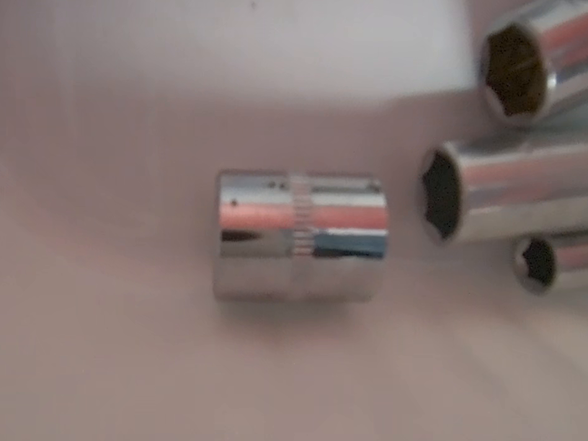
Q1. 100 mm — is the short socket at (300, 237) closer than that to the camera? Answer yes or no.
A1. Yes

Q2. Say the depth of the spot at pixel (140, 176). Answer in mm.
A2. 69 mm

Q3. Quick one: depth of the spot at pixel (119, 134), in mm?
A3. 67 mm

Q4. What's the distance from my viewpoint to the spot at pixel (77, 207), in mm?
A4. 68 mm

Q5. I want to know how far the spot at pixel (75, 162) is from the camera. Answer in mm.
A5. 67 mm

